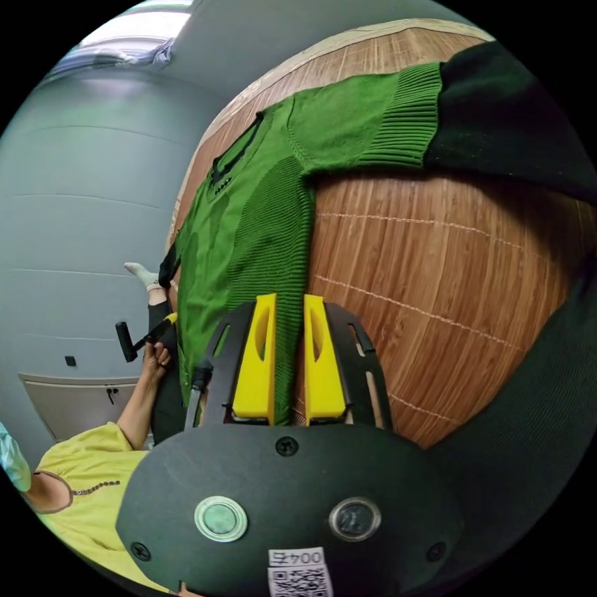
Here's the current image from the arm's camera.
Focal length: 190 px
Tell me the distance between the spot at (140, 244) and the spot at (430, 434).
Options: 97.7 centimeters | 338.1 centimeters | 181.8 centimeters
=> 181.8 centimeters
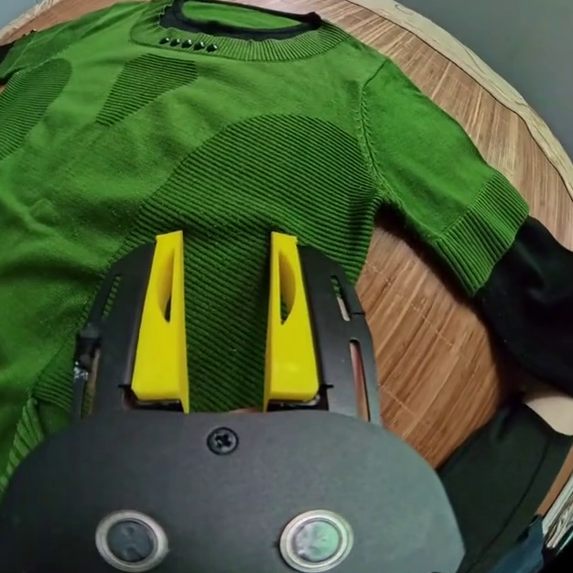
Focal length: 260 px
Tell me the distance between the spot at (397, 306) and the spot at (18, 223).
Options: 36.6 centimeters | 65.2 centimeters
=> 36.6 centimeters
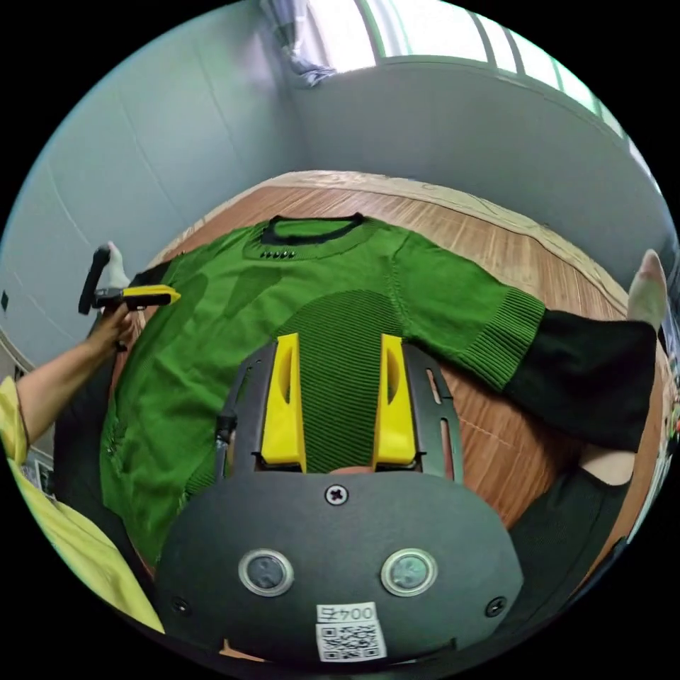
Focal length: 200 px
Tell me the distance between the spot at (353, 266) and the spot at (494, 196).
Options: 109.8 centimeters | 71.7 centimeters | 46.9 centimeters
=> 109.8 centimeters
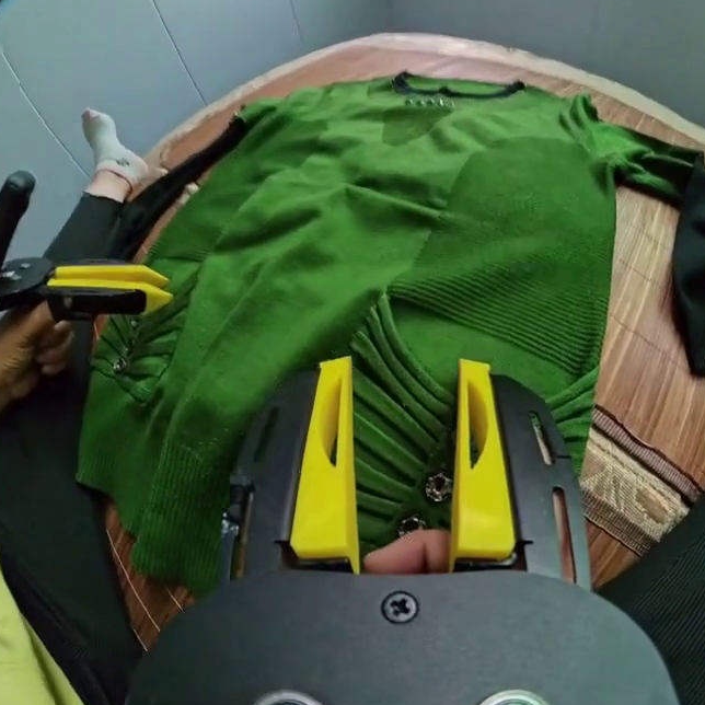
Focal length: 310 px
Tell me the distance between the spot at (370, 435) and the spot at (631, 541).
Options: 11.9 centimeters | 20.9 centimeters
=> 20.9 centimeters
